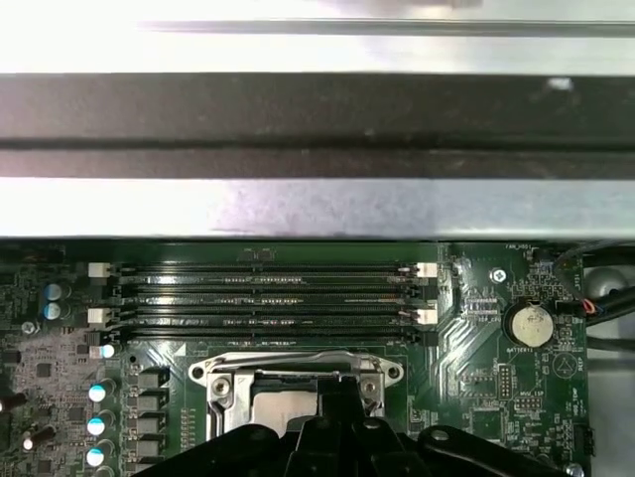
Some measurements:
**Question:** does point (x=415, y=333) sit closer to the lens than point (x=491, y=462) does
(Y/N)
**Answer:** N

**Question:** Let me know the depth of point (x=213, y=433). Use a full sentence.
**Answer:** Point (x=213, y=433) appears at a camera distance of 18.1 centimeters.

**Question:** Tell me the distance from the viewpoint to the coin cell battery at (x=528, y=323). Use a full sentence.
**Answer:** Along the camera's viewing axis, the coin cell battery at (x=528, y=323) is 18.6 centimeters out.

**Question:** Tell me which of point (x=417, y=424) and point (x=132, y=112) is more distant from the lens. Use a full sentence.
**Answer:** From the camera's viewpoint, the farther of point (x=417, y=424) and point (x=132, y=112) is point (x=417, y=424).

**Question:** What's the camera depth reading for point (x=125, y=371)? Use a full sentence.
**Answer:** The camera is separated from point (x=125, y=371) by 18.8 centimeters.

